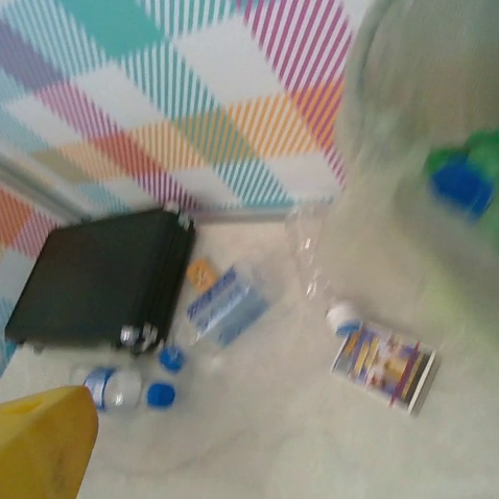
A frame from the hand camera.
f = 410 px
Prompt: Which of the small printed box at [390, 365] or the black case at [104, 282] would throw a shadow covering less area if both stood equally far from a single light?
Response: The small printed box

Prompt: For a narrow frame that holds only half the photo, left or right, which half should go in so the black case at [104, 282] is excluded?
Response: Right

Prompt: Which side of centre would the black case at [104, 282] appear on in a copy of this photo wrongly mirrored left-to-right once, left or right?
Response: Right

